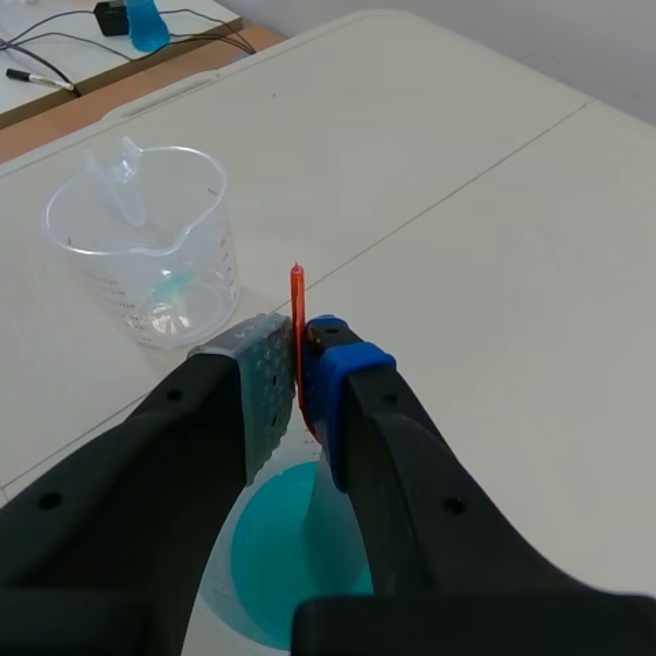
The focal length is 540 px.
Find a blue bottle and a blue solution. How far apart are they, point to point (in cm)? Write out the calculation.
Blue bottle: at (148, 33), depth: about 93.8 cm
Blue solution: at (274, 573), depth: about 23.5 cm
Offset across the image: about 70.6 cm
Depth offset = 93.8 - 23.5 = 70.3 cm
Total distance = sqrt(offset across the image^2 + depth offset^2) = sqrt(70.6^2 + 70.3^2) = 99.6 cm
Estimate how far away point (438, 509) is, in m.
0.065
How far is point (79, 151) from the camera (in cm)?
43.6
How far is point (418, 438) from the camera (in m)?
0.079
